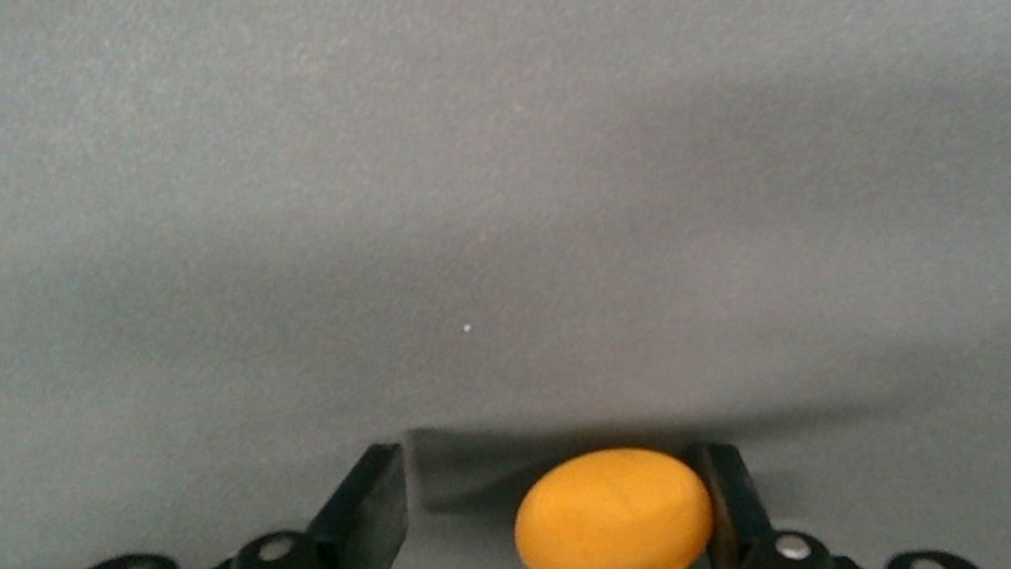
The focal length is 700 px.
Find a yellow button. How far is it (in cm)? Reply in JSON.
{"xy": [613, 522], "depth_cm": 13.2}
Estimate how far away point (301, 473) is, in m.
0.160
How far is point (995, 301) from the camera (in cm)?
14.2
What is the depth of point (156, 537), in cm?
16.6
